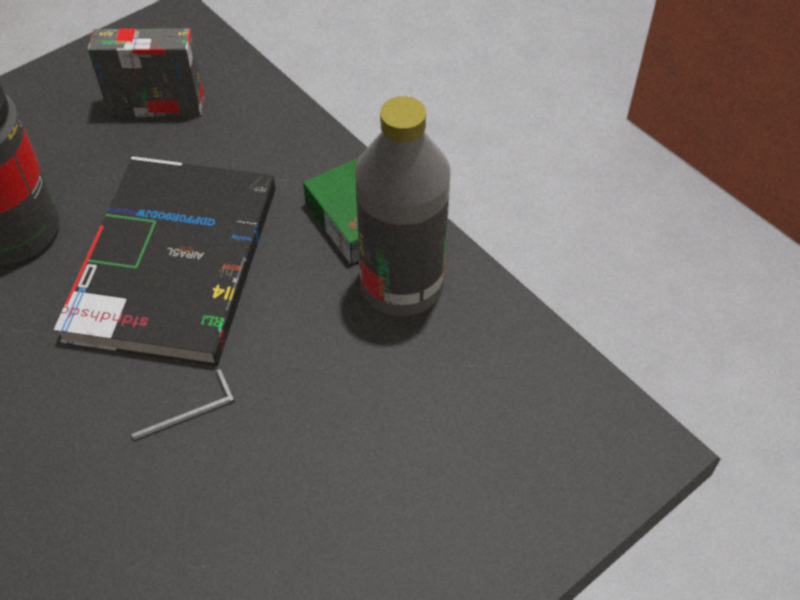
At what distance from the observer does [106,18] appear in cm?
207.6

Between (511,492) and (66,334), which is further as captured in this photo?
(66,334)

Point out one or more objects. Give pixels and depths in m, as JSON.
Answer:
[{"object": "book", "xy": [169, 262], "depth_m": 0.791}, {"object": "box", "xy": [147, 72], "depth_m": 0.870}]

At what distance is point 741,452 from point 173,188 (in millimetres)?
1005

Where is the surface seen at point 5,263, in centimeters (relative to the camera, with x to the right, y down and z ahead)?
(-31.3, -2.9, 80.3)

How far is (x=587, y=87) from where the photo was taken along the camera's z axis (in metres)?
1.957

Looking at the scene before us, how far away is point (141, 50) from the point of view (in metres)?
0.850

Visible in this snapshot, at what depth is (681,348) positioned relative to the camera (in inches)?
63.08

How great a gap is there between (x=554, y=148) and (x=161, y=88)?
3.600ft

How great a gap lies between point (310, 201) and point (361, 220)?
12.8cm

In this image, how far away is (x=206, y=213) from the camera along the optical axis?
821mm

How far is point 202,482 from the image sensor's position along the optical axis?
2.297ft

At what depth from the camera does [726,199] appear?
70.39 inches

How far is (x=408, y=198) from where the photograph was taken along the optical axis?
0.678 m

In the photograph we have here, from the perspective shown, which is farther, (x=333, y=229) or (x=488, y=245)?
(x=488, y=245)

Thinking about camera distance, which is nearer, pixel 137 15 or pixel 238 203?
pixel 238 203

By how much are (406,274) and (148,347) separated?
0.657 feet

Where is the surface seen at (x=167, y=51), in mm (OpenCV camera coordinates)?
(-196, -209, 852)
